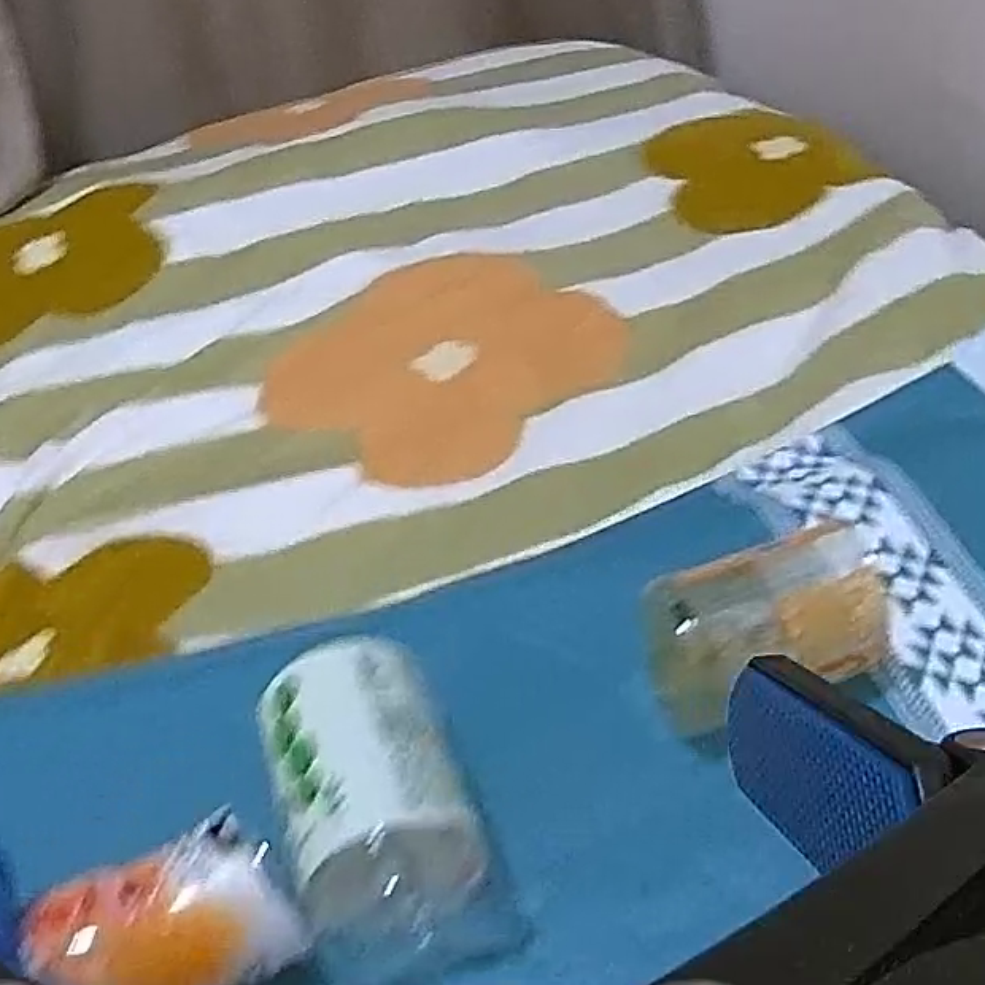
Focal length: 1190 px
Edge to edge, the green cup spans 0.064 metres.
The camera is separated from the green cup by 0.362 metres.
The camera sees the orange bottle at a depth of 0.340 metres.
